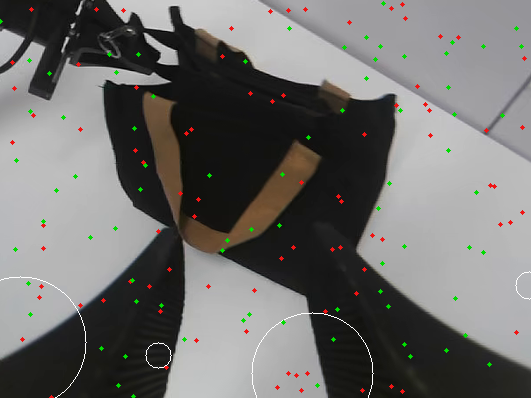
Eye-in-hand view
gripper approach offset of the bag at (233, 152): 22.8 cm
